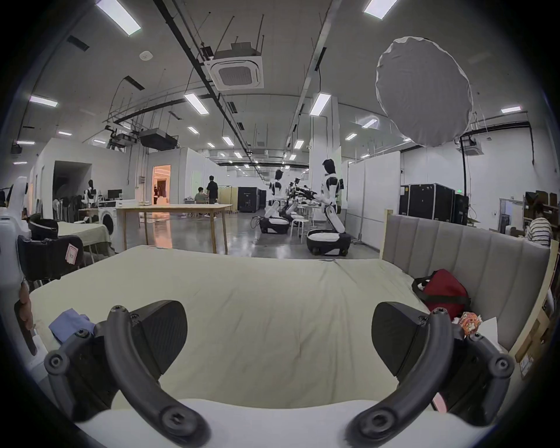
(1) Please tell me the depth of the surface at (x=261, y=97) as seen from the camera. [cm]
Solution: I'd say 532.9 centimeters.
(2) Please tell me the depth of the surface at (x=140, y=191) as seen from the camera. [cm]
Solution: I'd say 558.2 centimeters.
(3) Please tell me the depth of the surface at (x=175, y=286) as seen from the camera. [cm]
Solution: I'd say 61.4 centimeters.
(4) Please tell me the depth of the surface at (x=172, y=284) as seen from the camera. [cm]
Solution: I'd say 63.0 centimeters.
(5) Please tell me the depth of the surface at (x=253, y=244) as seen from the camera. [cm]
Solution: I'd say 308.1 centimeters.
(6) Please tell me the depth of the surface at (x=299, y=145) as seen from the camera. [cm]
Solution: I'd say 684.7 centimeters.
